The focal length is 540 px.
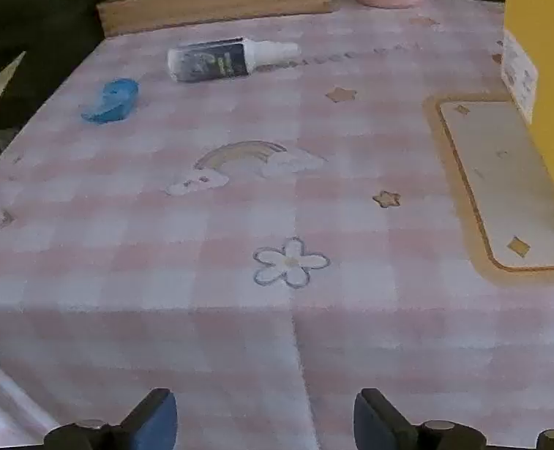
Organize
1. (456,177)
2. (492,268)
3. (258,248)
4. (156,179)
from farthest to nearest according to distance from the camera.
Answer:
1. (156,179)
2. (456,177)
3. (258,248)
4. (492,268)

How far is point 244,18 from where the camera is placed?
0.610m

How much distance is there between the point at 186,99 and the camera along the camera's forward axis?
1.512 ft

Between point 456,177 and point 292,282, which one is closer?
point 292,282

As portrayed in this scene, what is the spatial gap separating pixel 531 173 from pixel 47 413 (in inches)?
15.11

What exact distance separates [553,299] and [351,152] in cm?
16.8

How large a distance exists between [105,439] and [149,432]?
0.043ft

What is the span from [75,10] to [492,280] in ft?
1.943

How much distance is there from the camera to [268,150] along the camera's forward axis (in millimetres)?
380

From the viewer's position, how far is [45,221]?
0.350 meters

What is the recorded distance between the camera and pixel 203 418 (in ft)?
1.125

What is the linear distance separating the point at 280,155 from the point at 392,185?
82mm

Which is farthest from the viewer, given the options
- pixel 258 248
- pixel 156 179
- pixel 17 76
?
pixel 17 76

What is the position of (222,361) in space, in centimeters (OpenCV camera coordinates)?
(-3.0, 7.6, 29.7)

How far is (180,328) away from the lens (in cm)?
28.2

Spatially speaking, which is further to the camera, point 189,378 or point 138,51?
point 138,51

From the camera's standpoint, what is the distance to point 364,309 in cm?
26.2

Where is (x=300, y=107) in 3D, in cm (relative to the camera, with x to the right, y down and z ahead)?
(1.8, -9.2, 42.2)

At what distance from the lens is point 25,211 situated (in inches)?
14.22

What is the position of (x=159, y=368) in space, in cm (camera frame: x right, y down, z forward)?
(-6.9, 8.3, 30.8)

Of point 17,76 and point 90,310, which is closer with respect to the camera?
point 90,310

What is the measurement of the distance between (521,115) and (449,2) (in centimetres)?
28.8

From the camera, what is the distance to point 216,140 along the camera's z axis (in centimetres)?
39.8
